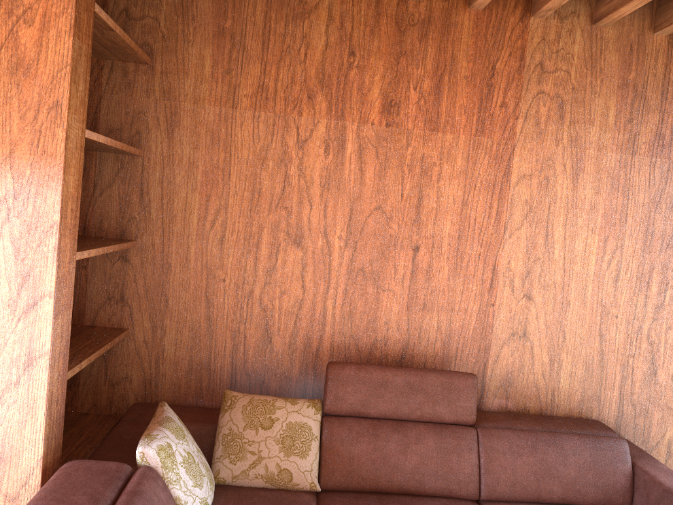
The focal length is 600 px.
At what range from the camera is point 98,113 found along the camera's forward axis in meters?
2.51

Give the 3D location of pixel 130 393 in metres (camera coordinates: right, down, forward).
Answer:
(-0.89, 0.61, 2.61)

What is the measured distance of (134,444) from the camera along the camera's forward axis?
2.15 m

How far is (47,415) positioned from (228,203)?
112cm

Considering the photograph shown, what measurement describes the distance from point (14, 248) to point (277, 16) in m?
1.43

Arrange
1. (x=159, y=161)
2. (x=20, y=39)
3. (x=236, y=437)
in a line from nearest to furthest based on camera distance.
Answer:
(x=20, y=39)
(x=236, y=437)
(x=159, y=161)

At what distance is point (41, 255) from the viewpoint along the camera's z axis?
1.72 m

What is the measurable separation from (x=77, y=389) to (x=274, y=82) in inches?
61.0

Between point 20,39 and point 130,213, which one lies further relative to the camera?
point 130,213

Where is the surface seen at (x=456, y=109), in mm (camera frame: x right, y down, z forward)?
(520, -619, 2606)

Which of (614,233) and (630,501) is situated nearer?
(630,501)

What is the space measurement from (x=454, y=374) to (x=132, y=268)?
1.43 meters

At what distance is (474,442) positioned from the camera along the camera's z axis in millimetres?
2407

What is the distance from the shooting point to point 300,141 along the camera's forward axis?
8.44 ft

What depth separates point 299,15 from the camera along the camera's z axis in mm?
2537

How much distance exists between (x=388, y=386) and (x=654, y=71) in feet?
5.96

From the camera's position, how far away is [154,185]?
2549mm

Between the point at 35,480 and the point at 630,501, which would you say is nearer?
the point at 35,480

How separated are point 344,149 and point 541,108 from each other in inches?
34.8

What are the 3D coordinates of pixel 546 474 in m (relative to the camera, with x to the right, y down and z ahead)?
(0.83, 0.88, 2.37)

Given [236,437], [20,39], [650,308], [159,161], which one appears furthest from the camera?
[650,308]

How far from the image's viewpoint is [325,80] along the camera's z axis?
8.40 feet

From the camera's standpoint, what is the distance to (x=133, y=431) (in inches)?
89.3
